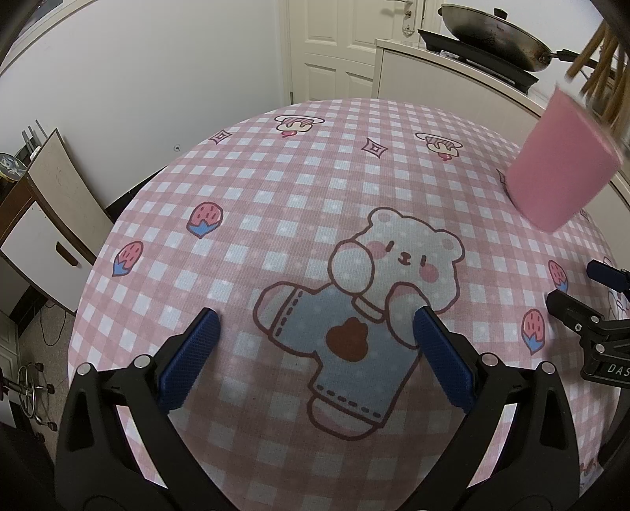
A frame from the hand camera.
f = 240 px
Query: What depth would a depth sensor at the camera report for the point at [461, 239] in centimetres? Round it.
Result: Relative to the camera, the point at [461, 239] sits at a depth of 14cm.
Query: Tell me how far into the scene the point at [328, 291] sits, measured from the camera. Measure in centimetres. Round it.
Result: Looking through the camera, the point at [328, 291] is about 12cm away.
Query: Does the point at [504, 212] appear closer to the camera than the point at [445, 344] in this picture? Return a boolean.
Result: false
